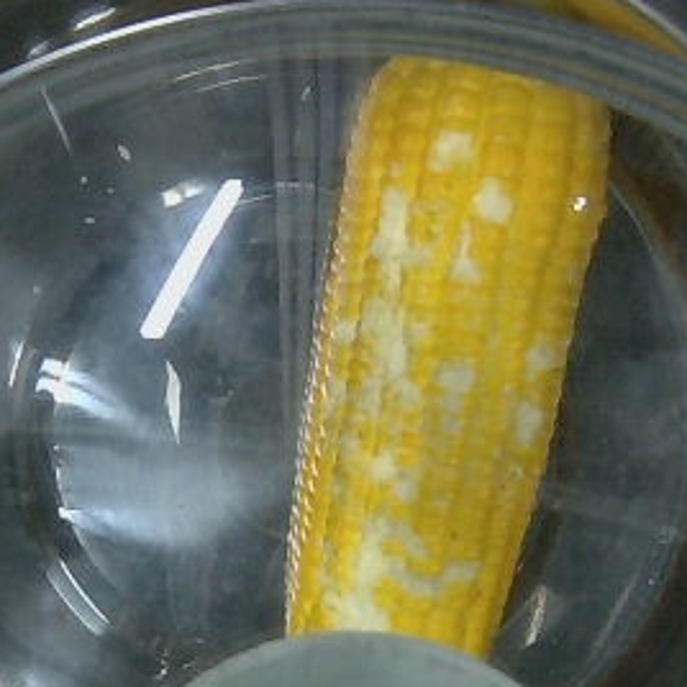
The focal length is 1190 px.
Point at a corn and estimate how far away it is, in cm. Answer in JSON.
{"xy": [472, 203], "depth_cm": 21.5}
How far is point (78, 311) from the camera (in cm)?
27.4
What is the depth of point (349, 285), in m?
0.231
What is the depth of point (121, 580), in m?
0.295
